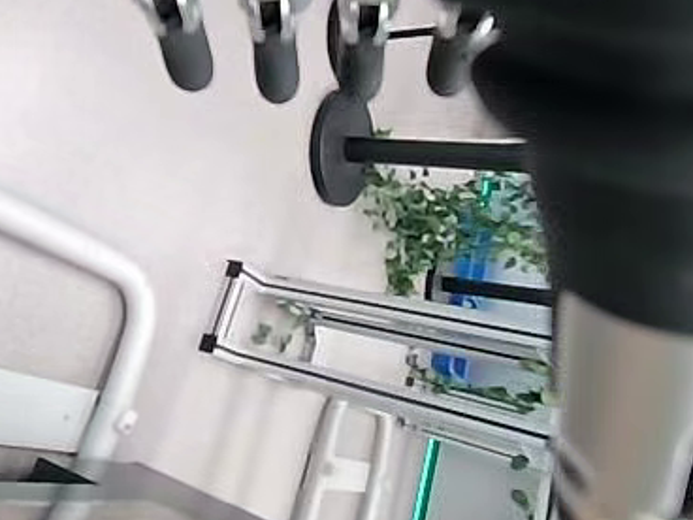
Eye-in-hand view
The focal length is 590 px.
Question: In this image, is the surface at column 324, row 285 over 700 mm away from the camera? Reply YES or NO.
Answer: YES.

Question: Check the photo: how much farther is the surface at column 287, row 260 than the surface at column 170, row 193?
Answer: 293 mm.

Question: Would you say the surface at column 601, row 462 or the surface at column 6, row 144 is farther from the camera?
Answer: The surface at column 6, row 144.

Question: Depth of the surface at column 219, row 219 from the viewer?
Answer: 1024 mm.

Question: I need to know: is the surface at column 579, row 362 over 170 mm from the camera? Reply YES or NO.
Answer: NO.

